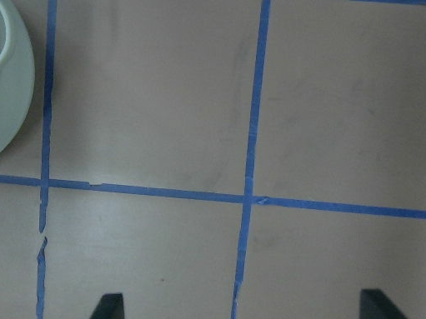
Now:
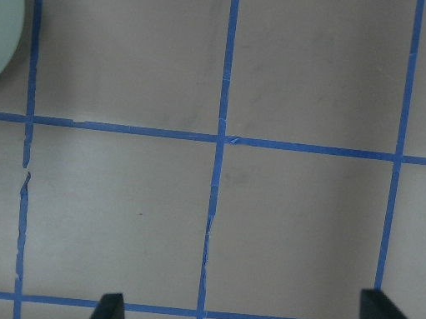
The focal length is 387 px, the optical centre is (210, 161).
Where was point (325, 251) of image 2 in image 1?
hidden
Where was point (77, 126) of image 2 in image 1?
[93, 188]
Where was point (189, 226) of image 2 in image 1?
[215, 293]
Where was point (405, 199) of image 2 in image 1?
out of view
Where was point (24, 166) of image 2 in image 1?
[40, 231]
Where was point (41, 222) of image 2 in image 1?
[59, 288]
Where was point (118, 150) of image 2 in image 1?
[137, 213]
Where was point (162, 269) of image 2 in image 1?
out of view
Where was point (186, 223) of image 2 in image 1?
[212, 290]
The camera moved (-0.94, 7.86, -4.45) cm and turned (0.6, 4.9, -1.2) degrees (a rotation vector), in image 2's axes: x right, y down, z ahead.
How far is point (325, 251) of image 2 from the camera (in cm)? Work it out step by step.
Same point in image 1: hidden, so can't triangulate
Depth ≈ 51.8 cm
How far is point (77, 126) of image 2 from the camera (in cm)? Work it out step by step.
Same point in image 1: (93, 188)
Lens distortion: small
With the camera's turn undone = (93, 188) rotated by (-0.6, -4.9, 1.2) degrees = (55, 190)
Disparity in y = 190 - 126 = 64 px
Pixels from centre = 190 - 161 = 29 px
Depth = (focal length × move down - pixels from centre × move ahead) / disparity = (387 × 7.86 - 29 × (-4.45)) / 64 = (3041.82 - (-129.05)) / 64 = 3170.87 / 64 = 49.5 cm
